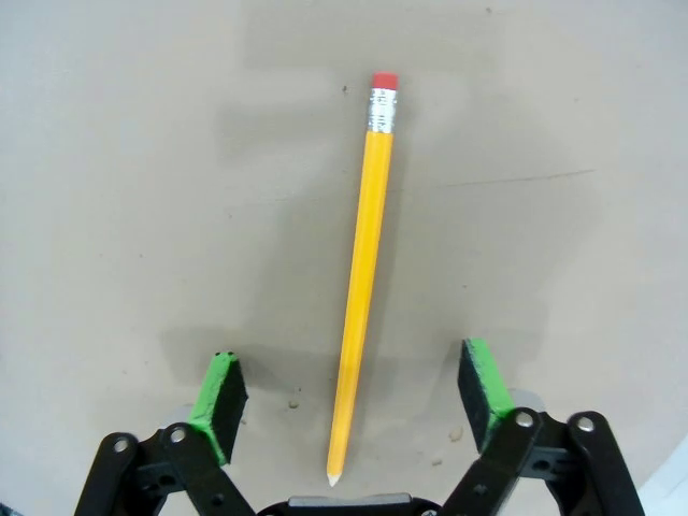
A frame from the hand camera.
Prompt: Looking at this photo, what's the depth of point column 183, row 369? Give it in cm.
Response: approx. 15 cm

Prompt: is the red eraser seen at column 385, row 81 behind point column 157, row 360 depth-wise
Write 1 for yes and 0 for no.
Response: 0

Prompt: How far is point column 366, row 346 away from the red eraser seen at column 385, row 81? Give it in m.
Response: approx. 0.09 m

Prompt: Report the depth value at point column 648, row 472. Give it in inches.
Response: approx. 9 in

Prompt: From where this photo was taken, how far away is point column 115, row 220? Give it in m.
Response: approx. 0.12 m

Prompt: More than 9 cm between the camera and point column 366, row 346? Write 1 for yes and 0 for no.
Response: 1

